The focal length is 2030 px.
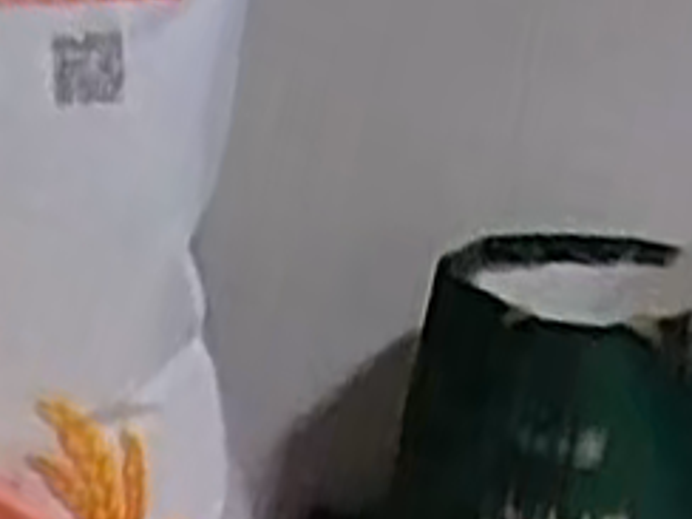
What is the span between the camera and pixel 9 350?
1.24 metres

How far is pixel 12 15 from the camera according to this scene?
120.0 cm

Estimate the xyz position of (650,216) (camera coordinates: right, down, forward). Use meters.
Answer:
(0.312, -0.044, 2.155)

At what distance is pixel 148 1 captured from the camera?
1227mm

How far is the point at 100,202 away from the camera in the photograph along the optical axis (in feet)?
3.96

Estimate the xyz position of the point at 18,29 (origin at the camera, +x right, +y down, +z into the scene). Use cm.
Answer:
(-19.8, -14.0, 122.1)

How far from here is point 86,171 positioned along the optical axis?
1.21m

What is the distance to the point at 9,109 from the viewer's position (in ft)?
3.98

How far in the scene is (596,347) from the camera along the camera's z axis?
1.85 m

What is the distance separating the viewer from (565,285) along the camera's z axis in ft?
6.21

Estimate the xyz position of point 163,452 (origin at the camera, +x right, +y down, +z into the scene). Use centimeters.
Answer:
(-11.7, 12.4, 130.3)

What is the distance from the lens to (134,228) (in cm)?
122.1
